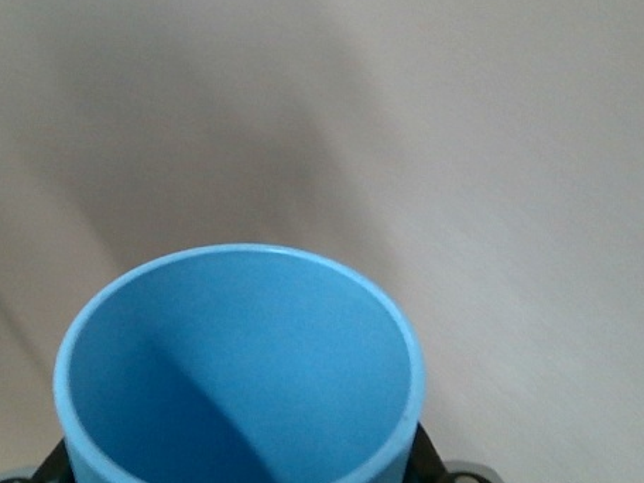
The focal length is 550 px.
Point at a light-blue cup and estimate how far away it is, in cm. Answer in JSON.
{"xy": [240, 382], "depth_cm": 15.9}
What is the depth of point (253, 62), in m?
0.235
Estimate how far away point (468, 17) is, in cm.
22.2
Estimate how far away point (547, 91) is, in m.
0.221
